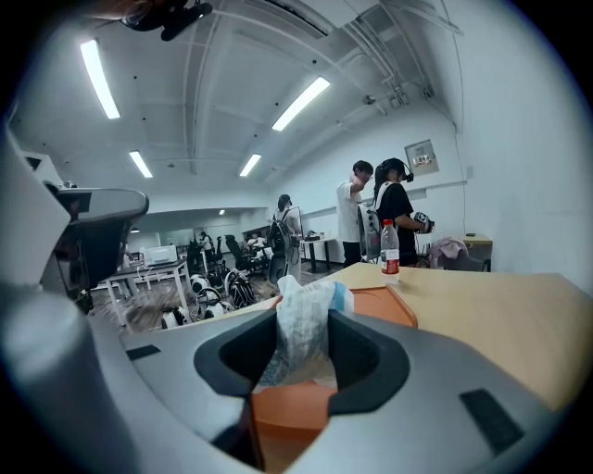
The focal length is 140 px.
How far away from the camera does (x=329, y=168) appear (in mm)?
3104

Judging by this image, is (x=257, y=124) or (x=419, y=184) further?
(x=257, y=124)

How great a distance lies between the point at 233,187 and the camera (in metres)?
4.746

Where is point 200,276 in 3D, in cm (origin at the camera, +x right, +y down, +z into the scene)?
(-167.6, 62.5, 208.4)

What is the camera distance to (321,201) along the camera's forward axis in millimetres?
3534

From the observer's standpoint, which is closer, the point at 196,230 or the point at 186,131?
the point at 186,131

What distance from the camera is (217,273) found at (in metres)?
2.540

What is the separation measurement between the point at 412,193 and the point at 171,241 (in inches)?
276.31

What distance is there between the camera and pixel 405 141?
172.3 centimetres

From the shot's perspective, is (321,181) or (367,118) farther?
(321,181)

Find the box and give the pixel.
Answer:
(382, 303)

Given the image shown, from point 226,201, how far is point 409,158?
5301 millimetres

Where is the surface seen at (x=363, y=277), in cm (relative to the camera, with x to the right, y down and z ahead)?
(28.5, 16.3, 57.0)

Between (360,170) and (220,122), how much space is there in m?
3.021

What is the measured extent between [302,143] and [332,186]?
1355 millimetres

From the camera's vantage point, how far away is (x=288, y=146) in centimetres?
335.2

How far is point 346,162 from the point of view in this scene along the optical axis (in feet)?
8.916

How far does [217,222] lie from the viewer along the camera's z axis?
17.159ft
